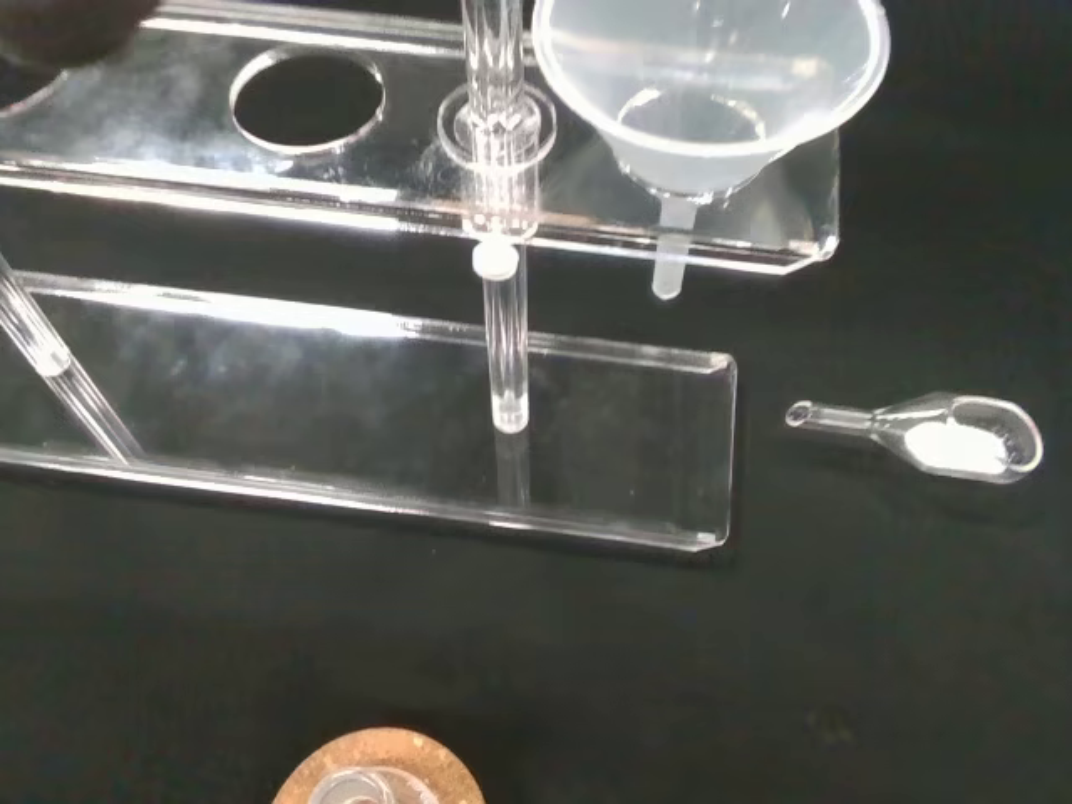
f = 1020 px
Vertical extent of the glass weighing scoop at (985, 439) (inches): 0.7
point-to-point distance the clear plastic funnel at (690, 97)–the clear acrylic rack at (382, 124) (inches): 3.6
